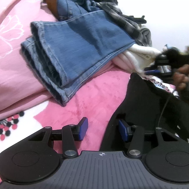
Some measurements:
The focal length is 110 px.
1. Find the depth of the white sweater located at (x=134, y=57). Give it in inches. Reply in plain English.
The distance from the camera to the white sweater located at (x=134, y=57) is 12.9 in.
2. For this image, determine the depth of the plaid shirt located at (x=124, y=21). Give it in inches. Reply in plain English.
Measured from the camera, the plaid shirt located at (x=124, y=21) is 10.8 in away.
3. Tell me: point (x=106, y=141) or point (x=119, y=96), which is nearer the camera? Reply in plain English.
When point (x=106, y=141) and point (x=119, y=96) are compared by distance to the camera, the closer is point (x=106, y=141).
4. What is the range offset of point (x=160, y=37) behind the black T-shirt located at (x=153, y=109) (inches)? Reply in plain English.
The depth of point (x=160, y=37) minus the depth of the black T-shirt located at (x=153, y=109) comes out to 37.7 in.
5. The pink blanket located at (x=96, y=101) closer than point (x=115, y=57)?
yes
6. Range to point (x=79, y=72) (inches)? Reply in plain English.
Point (x=79, y=72) has a depth from the camera of 8.1 in.
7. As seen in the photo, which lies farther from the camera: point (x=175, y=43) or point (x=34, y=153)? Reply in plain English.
Of point (x=175, y=43) and point (x=34, y=153), the camera is farther from point (x=175, y=43).
